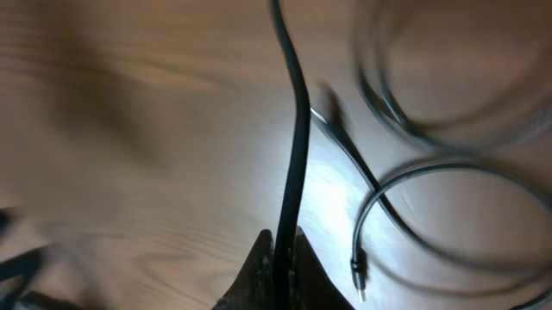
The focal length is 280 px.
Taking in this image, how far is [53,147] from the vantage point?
1.187 feet

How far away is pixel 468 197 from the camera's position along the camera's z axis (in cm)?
18.0

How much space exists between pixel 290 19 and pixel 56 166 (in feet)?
1.219

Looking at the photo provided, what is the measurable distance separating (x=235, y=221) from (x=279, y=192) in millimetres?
63

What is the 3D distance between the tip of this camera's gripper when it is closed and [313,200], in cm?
13.8

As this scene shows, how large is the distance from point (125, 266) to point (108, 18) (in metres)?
0.317

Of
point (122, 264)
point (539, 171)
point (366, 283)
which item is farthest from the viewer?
point (122, 264)

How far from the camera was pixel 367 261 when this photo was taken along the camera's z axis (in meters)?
0.227

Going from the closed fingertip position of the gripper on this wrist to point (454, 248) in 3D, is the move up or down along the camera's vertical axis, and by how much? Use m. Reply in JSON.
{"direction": "down", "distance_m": 0.032}

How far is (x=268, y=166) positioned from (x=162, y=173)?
0.125 meters

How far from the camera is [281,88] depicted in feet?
0.681

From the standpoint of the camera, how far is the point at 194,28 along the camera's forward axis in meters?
0.221

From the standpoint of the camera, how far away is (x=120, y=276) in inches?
15.90

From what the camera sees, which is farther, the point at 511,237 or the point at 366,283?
the point at 366,283

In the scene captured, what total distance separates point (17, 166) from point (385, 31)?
528mm

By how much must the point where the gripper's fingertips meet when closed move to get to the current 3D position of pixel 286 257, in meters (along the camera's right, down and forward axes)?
(0.004, -0.006, -0.017)

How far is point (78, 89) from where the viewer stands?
0.302 meters

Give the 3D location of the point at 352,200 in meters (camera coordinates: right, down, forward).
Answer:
(0.060, 0.036, 0.214)

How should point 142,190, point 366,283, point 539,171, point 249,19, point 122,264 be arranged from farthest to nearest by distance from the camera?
point 122,264
point 142,190
point 366,283
point 249,19
point 539,171

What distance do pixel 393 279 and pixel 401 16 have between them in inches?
7.56

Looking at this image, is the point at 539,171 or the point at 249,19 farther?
the point at 249,19

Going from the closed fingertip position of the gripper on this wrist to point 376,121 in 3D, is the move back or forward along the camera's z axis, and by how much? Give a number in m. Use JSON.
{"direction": "forward", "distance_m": 0.093}

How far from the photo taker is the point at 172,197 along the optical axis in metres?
0.298

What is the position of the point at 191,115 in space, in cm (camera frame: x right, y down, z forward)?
(-7.4, -3.4, 25.1)

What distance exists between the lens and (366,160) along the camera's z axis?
20.0 cm

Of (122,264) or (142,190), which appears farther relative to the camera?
(122,264)

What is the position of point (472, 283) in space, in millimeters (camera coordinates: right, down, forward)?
(142, 93, 198)
